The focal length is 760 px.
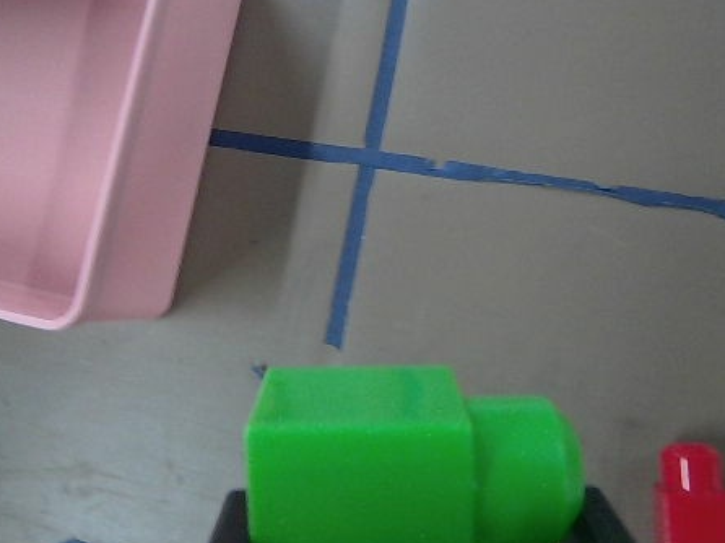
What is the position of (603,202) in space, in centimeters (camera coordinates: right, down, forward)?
(12.3, -3.5, 38.6)

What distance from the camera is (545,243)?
1.276 feet

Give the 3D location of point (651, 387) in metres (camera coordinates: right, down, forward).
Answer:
(0.141, 0.057, 0.371)

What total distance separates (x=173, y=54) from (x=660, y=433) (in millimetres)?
298

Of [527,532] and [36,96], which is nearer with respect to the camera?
[527,532]

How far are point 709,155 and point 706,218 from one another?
0.106ft

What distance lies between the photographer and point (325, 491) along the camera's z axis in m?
0.131

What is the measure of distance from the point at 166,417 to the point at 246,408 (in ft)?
0.152

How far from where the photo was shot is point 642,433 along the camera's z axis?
370 millimetres

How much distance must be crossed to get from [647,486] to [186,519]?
238 mm

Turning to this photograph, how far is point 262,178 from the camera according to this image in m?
0.423

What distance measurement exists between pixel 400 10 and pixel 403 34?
1.5cm

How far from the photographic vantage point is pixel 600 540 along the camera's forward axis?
13.2cm

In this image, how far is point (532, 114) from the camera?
0.398 metres

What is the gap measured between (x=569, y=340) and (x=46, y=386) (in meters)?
0.293

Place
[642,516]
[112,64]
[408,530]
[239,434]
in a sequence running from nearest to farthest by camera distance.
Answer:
1. [408,530]
2. [642,516]
3. [239,434]
4. [112,64]

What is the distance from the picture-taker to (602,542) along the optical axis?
13.2 centimetres

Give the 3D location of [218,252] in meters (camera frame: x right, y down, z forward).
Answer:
(-0.081, -0.011, 0.423)

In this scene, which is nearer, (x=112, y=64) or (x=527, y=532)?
(x=527, y=532)

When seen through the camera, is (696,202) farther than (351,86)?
No

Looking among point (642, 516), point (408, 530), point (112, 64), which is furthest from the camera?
point (112, 64)

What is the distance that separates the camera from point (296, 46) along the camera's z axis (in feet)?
1.402

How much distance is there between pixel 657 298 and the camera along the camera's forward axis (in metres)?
0.375
